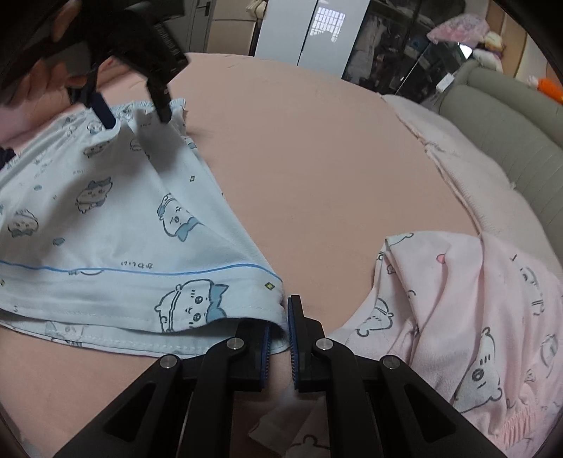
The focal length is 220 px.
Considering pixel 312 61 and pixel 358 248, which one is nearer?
pixel 358 248

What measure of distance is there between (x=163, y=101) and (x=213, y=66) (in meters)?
0.568

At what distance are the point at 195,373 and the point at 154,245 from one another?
0.089 metres

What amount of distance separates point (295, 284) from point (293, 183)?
10.0cm

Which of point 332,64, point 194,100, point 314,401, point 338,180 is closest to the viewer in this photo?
point 314,401

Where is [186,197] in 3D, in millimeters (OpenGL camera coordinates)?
(-74, 37, -154)

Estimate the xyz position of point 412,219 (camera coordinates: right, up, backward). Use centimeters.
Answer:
(14.7, 3.0, -21.3)

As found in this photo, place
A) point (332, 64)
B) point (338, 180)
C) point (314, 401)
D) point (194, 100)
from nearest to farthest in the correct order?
point (314, 401) → point (338, 180) → point (194, 100) → point (332, 64)

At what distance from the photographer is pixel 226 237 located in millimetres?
135

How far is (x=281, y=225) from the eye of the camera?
161 millimetres

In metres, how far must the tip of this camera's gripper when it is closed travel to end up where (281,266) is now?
0.026

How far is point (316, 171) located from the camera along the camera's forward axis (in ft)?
0.708

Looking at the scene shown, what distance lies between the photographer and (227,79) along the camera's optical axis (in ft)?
1.299

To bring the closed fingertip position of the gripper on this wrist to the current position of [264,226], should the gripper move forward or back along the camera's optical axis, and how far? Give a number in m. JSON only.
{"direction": "forward", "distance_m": 0.027}

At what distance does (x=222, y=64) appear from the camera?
1.792 feet

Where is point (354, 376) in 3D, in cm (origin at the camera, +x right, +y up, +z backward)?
(2.3, -4.2, -5.8)

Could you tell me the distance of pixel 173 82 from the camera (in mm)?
352

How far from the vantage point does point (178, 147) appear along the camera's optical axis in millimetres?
176

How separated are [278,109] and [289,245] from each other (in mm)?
272

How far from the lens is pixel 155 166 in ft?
0.553

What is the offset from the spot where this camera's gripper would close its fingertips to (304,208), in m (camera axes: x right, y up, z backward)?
(0.017, 0.068, -0.049)

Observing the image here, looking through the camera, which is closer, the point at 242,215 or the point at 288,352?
the point at 288,352

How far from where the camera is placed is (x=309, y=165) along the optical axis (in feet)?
0.722

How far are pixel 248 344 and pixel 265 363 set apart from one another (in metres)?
0.011

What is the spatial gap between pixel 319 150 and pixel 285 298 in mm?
196

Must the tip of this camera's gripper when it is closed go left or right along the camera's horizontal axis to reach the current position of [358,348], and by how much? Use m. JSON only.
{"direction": "right", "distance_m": 0.040}

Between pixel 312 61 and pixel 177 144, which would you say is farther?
pixel 312 61
